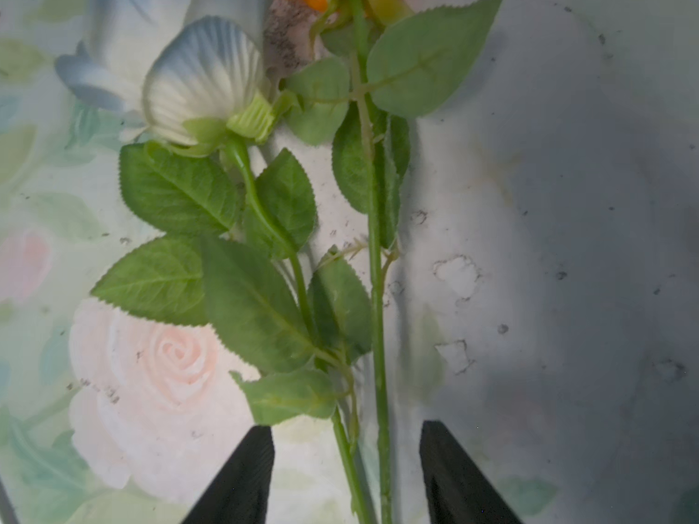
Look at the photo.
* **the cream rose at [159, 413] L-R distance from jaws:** 9 centimetres left
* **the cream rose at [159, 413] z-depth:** 16 centimetres
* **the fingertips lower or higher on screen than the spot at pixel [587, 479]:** higher
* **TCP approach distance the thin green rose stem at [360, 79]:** 7 centimetres
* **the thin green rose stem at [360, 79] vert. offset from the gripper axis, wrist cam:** 9 centimetres up
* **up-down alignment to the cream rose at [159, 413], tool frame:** 5 centimetres down
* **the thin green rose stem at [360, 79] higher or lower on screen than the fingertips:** higher
